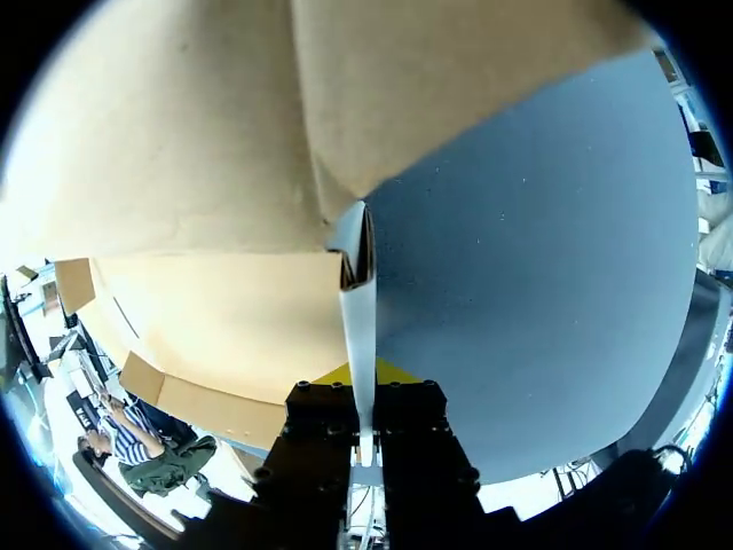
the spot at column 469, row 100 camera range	10 centimeters
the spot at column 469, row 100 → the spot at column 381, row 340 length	16 centimeters
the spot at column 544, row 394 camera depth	14 centimeters
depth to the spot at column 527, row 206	12 centimeters
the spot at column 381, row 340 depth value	16 centimeters
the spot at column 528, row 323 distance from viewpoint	14 centimeters
